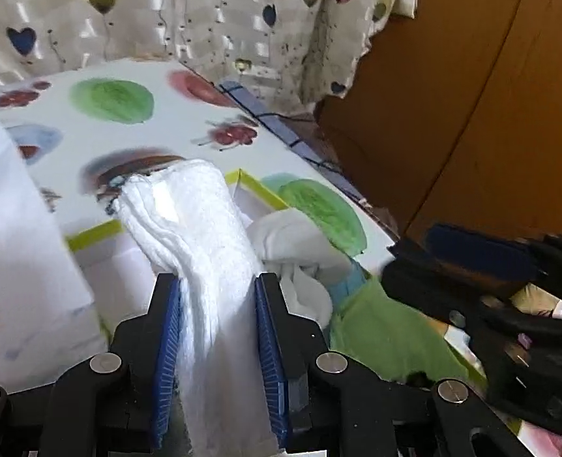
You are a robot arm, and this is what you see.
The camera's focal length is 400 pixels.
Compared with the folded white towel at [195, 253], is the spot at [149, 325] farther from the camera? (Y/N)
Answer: N.
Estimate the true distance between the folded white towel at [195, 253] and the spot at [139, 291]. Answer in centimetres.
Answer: They're about 13.8 centimetres apart.
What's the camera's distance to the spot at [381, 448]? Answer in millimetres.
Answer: Roughly 60 millimetres.
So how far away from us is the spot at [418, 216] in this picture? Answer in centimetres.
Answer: 104.9 centimetres, roughly.
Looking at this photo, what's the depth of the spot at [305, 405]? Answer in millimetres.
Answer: 75 millimetres or so.
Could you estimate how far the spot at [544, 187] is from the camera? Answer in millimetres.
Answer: The spot at [544, 187] sits about 771 millimetres away.
